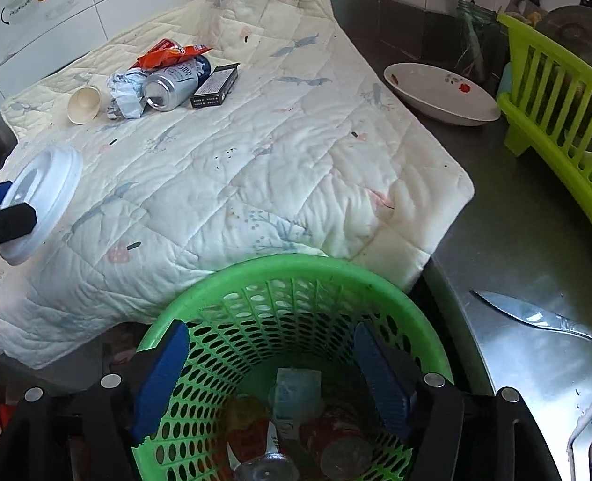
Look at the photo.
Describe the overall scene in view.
A gripper with dark fingers is positioned over a green perforated basket holding a few items, including cans. Behind it, a pale quilted cloth covers part of a surface, with a can, a small cup, crumpled wrappers and a small dark box lying on it. To the right, a metallic-looking counter holds a plate, a knife and a yellow-green rack.

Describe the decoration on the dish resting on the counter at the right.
It is white with small red floral-looking markings.

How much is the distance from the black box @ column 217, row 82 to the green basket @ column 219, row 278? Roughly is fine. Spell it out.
Twenty-nine centimetres.

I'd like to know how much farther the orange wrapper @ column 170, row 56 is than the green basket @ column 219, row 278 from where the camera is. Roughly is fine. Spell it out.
Seven centimetres.

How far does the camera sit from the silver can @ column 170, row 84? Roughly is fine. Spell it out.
Thirty-two centimetres.

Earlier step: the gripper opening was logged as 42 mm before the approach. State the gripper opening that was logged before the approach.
The logged gripper opening was 42 mm.

